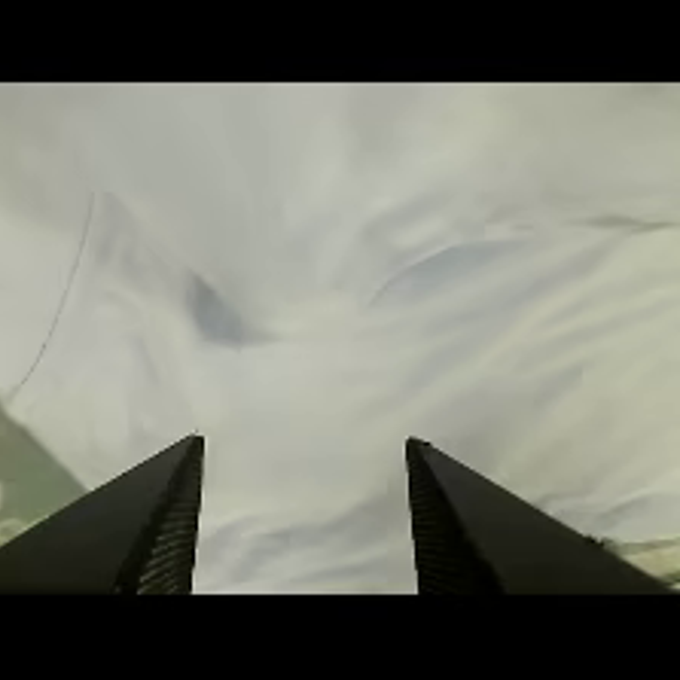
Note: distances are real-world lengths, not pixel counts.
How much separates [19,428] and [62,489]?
0.037 metres

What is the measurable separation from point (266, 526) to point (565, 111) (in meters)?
0.207

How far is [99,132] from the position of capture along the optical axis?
17.5 centimetres

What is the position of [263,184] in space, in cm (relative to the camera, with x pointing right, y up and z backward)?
(-2.1, 4.2, -19.9)

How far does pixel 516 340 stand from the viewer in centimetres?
28.2

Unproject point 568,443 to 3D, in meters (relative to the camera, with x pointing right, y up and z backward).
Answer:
(0.107, -0.049, -0.346)

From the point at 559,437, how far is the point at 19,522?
23.3cm

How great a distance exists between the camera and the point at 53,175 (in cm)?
17.9

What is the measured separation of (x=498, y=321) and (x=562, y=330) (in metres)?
0.032

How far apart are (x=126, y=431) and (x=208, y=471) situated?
0.042 metres

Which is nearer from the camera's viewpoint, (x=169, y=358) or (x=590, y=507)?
(x=169, y=358)

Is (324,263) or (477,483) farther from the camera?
(324,263)

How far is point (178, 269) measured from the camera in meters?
0.211

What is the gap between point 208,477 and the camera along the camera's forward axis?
28.3cm

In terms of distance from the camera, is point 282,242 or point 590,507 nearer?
point 282,242

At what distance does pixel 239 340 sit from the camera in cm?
23.8

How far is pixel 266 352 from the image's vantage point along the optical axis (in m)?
0.247

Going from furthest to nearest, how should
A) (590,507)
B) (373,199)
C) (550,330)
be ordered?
(590,507), (550,330), (373,199)

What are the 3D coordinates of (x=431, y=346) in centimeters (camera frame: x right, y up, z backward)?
(3.3, -0.2, -27.0)

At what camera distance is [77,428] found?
0.244 m

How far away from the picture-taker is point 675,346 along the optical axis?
1.036 feet

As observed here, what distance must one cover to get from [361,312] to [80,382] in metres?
0.094

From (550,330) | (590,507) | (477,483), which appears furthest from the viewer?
(590,507)
